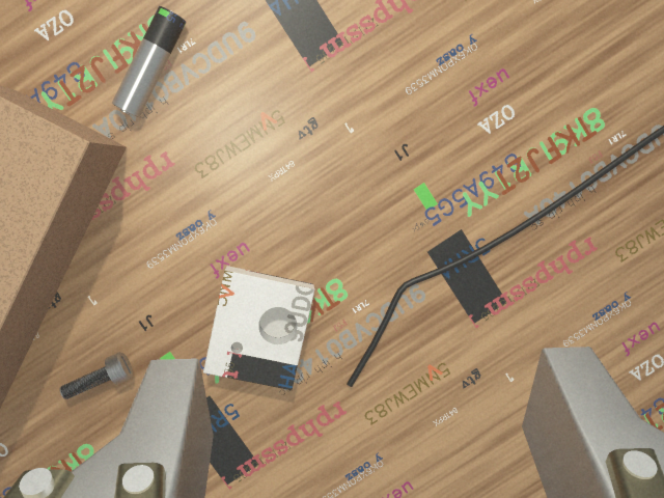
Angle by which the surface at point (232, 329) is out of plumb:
90 degrees
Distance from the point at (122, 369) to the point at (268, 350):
0.092m
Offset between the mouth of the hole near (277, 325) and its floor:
0.017m
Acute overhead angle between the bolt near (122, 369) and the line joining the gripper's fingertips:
22 degrees
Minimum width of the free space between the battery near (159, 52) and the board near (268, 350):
0.107m
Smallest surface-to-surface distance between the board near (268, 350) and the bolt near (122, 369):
0.047m
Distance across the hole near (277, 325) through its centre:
0.024m
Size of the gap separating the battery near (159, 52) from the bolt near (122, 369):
0.149m
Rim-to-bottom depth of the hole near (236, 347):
0.009m
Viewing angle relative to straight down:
9 degrees
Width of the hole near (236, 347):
0.008m
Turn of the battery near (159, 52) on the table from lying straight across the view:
62 degrees
